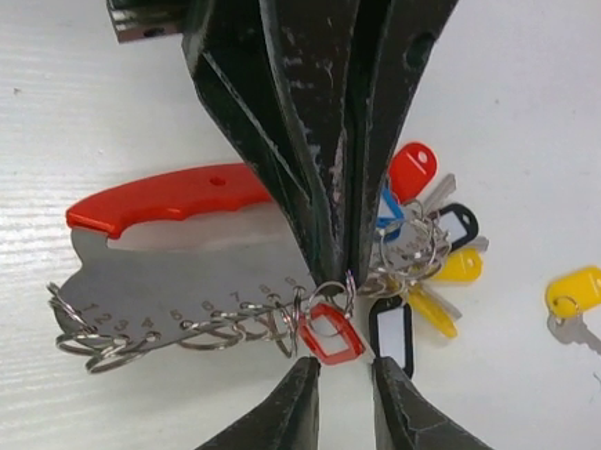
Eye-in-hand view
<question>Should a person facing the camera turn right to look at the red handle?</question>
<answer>Yes</answer>
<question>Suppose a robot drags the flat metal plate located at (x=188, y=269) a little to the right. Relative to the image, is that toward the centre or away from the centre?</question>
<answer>Toward the centre</answer>
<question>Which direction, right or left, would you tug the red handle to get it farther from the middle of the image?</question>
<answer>Left</answer>
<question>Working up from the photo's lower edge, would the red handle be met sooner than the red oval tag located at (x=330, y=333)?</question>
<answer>No</answer>
